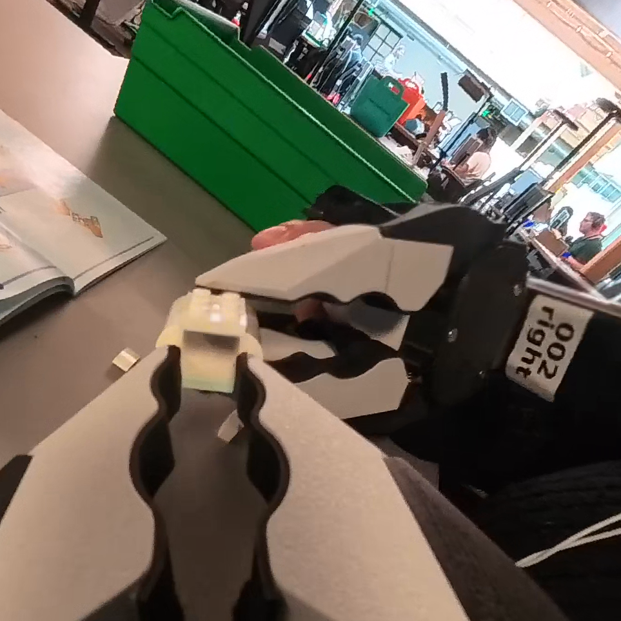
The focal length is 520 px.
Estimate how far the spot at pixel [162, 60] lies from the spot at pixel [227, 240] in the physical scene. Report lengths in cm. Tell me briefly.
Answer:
Straight line: 16.2 centimeters.
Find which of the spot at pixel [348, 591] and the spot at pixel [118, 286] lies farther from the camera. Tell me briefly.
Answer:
the spot at pixel [118, 286]
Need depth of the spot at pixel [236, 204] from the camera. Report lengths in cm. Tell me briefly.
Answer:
Maybe 49.0 centimeters.
